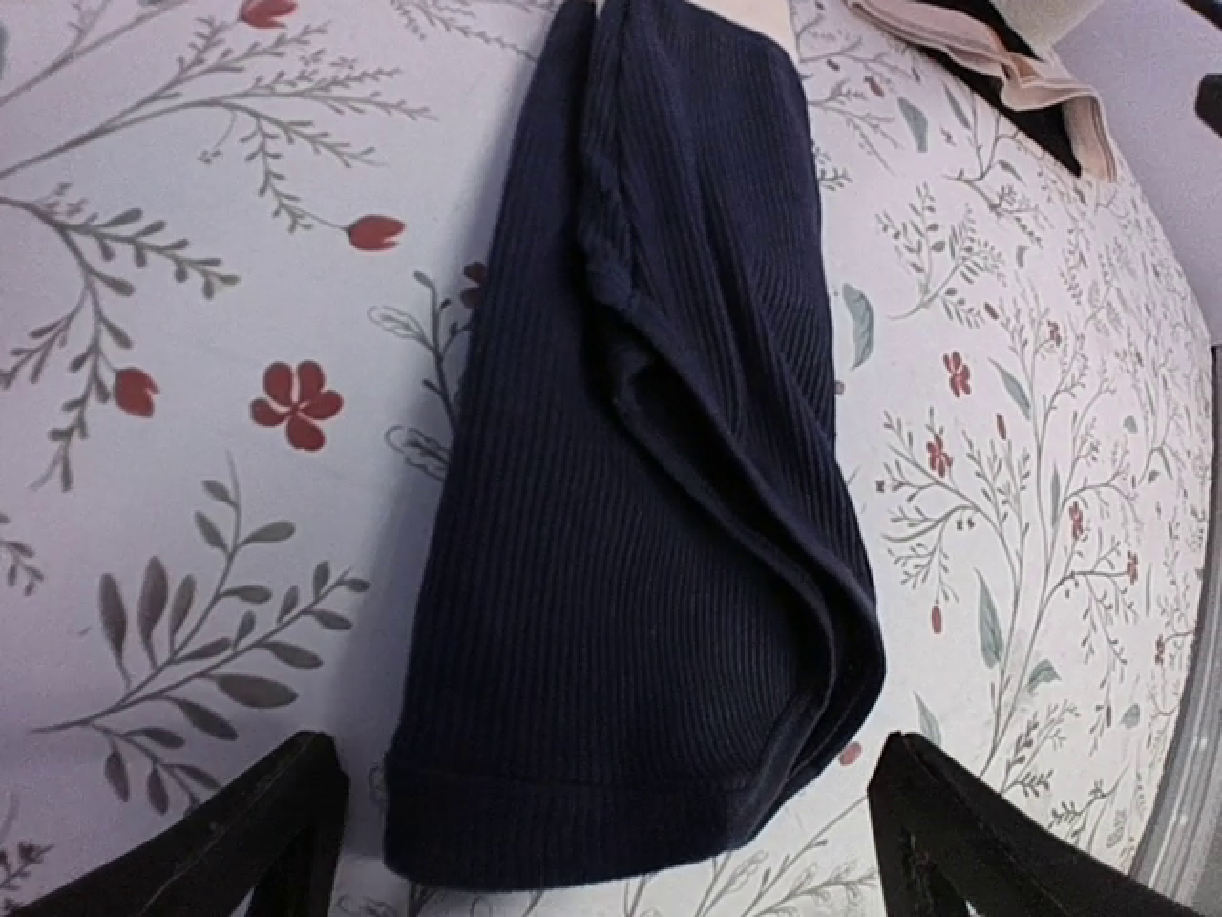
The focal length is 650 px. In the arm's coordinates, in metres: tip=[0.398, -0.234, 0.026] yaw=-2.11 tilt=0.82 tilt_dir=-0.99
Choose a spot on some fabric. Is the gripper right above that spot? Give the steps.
Fabric: at (646, 648)
Going straight down, the gripper lands at: (573, 762)
Offset right in the image: about 0.015 m
Offset up in the image: about 0.020 m
Image right, in the arm's axes = (cos(yaw), sin(yaw)) = (cos(-2.11), sin(-2.11)) = (-0.513, -0.858)
Image up, in the arm's axes = (-sin(yaw), cos(yaw)) = (0.858, -0.513)
Move = offset right * image right + offset up * image up = 0.015 * (-0.513, -0.858) + 0.020 * (0.858, -0.513) = (0.009, -0.023) m
Target = tip + move = (0.398, -0.234) + (0.009, -0.023) = (0.407, -0.257) m
Length of the move = sqrt(0.009^2 + (-0.023)^2) = 0.025 m
Lined up (within 0.02 m)? 0.025 >= 0.02, so no
